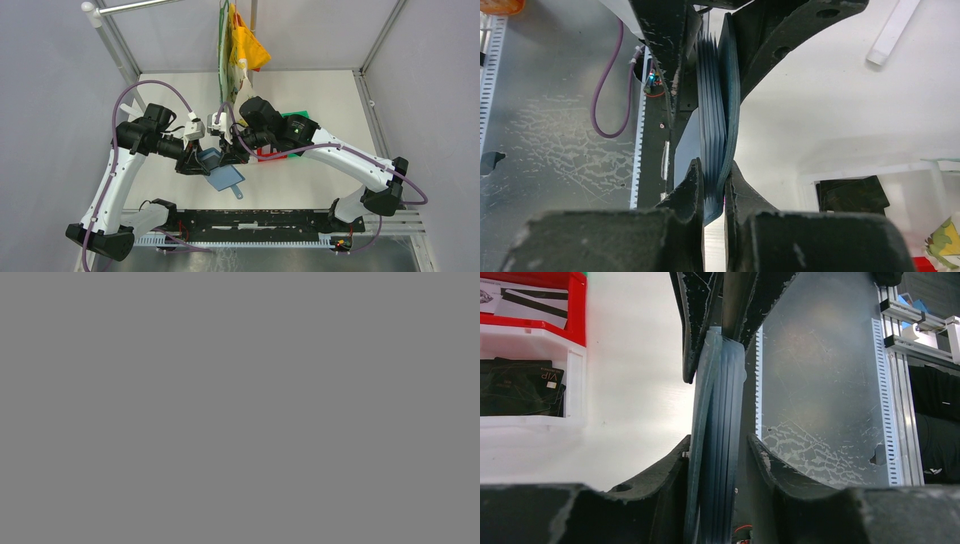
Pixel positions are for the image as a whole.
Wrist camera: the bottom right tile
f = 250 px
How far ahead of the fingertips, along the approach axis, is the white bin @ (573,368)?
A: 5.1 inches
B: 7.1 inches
B
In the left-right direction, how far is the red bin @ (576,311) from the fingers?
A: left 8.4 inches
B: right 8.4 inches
A
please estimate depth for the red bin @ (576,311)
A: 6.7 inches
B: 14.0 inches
B
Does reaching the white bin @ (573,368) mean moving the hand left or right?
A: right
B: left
B
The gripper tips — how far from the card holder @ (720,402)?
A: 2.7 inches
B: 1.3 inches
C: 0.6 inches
A
